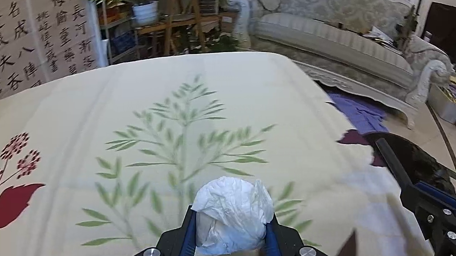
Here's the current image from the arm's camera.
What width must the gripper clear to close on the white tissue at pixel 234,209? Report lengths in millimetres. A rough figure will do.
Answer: 36
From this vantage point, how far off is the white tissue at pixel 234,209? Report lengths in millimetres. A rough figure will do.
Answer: 97
